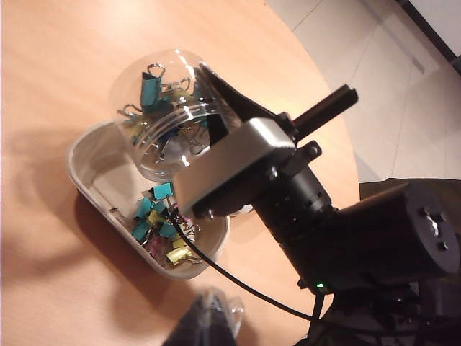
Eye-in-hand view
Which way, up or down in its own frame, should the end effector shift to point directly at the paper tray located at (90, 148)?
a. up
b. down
b.

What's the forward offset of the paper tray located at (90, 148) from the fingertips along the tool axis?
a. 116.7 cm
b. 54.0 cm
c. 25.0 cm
c.

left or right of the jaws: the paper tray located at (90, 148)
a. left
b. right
a.

